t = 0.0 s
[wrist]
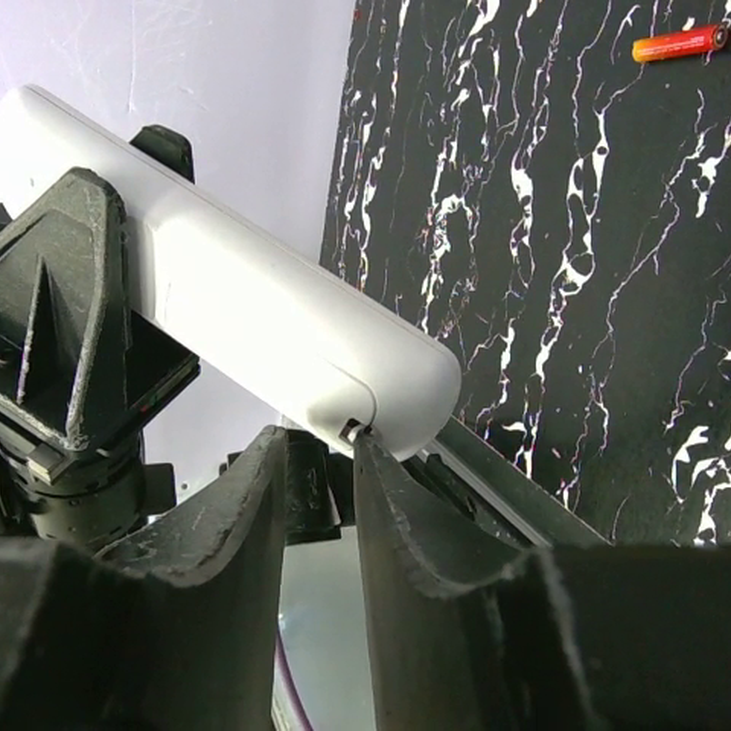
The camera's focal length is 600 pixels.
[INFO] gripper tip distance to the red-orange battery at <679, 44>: 270 mm
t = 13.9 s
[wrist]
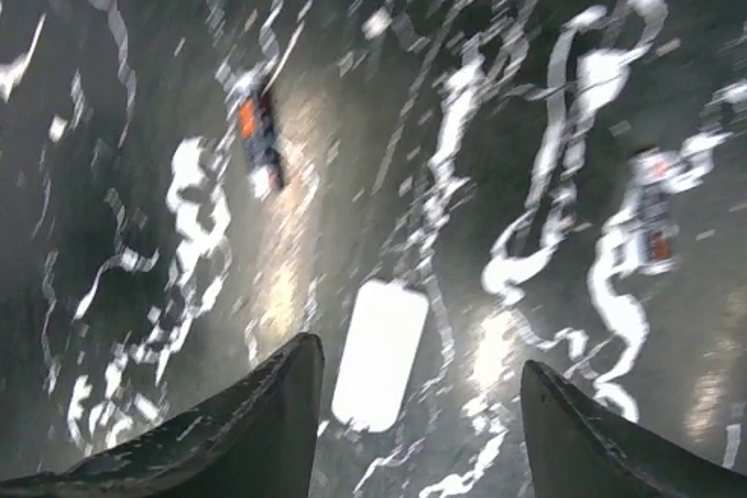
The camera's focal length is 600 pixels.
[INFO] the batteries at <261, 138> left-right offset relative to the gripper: left: 58 mm
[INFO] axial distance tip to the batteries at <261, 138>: 106 mm
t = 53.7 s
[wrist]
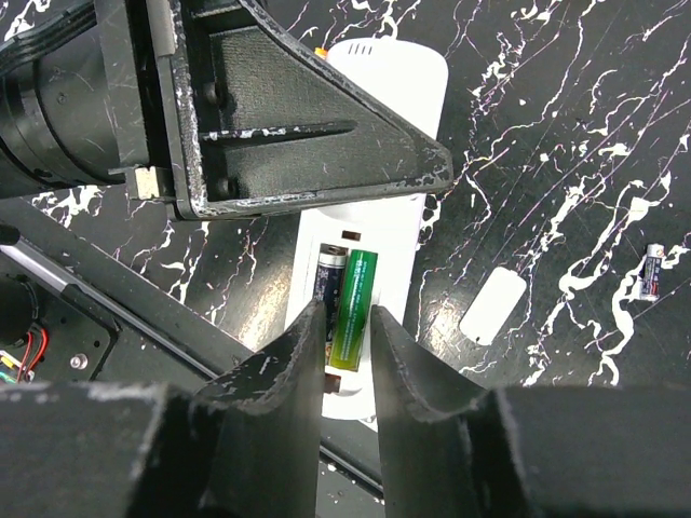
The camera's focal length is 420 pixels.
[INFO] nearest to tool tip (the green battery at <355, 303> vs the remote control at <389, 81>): the green battery
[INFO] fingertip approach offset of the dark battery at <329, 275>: 13 mm
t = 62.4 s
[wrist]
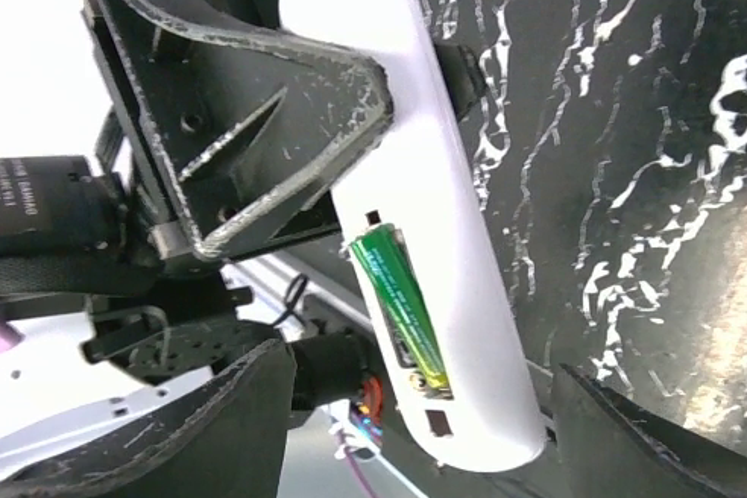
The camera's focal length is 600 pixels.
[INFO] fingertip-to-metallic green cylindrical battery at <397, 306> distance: 19 mm
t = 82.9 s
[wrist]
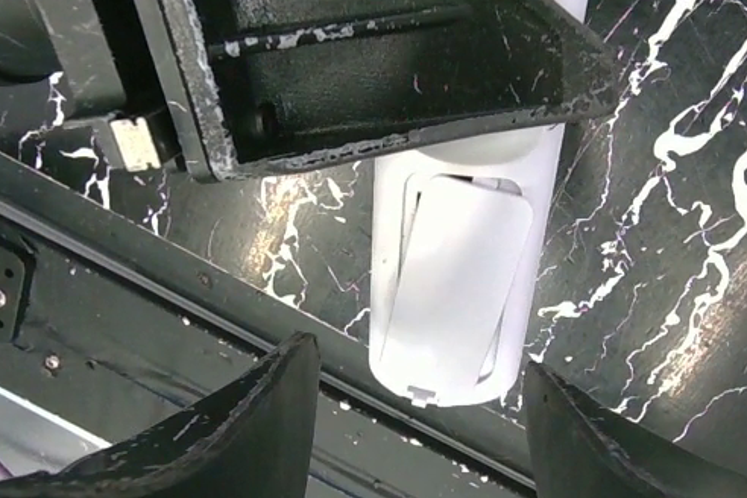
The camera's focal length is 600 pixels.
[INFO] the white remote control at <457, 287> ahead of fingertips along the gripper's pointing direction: 18 mm
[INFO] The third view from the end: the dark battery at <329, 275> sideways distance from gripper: left: 5 mm
